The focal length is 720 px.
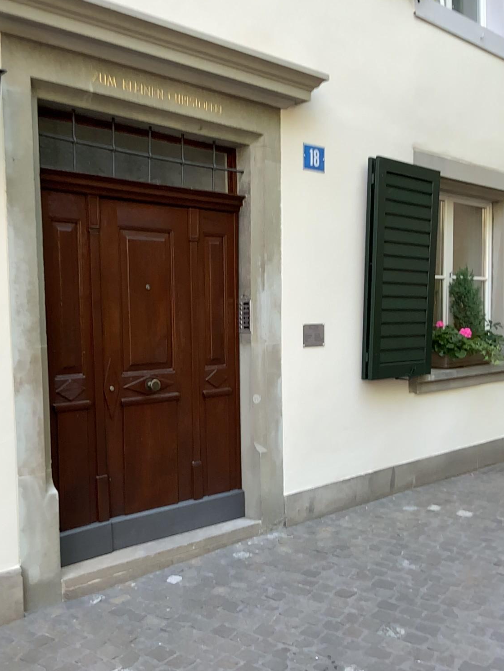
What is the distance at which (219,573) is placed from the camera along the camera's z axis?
12.1 feet

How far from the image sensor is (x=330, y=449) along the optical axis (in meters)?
4.83

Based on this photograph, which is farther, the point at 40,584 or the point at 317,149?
the point at 317,149

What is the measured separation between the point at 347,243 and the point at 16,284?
95.7 inches

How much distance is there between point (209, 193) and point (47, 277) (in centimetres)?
118

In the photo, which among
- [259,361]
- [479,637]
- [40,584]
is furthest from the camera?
[259,361]

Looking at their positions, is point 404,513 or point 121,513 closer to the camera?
point 121,513

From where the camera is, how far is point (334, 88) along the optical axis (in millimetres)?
4805

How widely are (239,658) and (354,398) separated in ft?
7.96

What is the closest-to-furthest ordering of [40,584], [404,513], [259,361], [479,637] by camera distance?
[479,637] < [40,584] < [259,361] < [404,513]

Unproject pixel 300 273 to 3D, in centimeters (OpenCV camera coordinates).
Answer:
(30, -39, 454)

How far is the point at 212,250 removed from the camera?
429 cm

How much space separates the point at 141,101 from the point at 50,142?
539mm

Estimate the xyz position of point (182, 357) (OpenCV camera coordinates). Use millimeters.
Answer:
(-405, 132, 4161)

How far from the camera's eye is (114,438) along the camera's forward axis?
383cm

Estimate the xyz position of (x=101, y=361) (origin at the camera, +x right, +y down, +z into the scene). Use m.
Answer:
(-0.79, 0.14, 3.75)

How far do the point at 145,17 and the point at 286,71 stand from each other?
3.26 ft

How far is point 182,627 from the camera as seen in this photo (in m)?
3.11

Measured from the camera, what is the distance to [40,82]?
3.30 meters

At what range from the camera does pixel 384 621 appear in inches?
126

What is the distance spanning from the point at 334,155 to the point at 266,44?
0.88m

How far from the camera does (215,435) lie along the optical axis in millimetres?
4333
